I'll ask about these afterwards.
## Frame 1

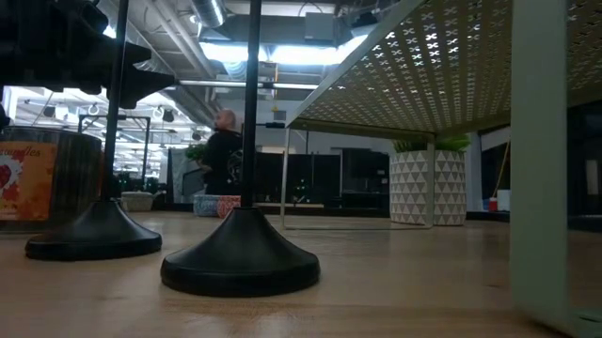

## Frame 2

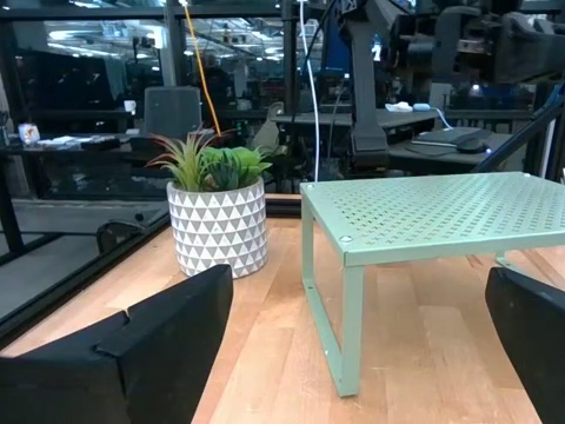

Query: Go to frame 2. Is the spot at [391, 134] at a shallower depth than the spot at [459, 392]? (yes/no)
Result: no
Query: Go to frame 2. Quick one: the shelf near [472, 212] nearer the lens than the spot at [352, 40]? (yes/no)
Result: yes
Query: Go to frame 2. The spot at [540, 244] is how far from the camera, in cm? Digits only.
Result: 29.1
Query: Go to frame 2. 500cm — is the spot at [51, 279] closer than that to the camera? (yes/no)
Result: yes
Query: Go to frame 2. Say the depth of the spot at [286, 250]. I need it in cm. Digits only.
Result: 62.5
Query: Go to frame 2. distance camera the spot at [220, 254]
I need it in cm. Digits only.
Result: 52.0
